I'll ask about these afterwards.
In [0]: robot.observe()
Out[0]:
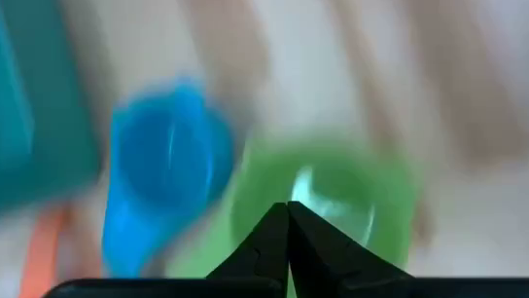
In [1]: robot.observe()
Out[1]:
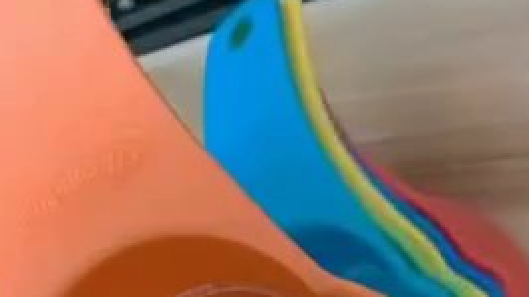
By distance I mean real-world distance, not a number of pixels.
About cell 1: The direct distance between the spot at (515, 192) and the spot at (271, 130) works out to 0.075 m.
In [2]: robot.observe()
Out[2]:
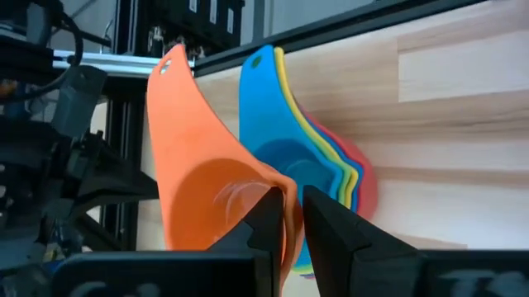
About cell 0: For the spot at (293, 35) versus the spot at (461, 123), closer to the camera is the spot at (461, 123).
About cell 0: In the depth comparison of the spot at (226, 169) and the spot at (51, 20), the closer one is the spot at (226, 169).
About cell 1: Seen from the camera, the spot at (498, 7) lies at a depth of 0.195 m.
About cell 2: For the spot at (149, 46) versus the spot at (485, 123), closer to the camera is the spot at (485, 123).
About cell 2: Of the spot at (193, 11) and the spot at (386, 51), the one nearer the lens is the spot at (386, 51).
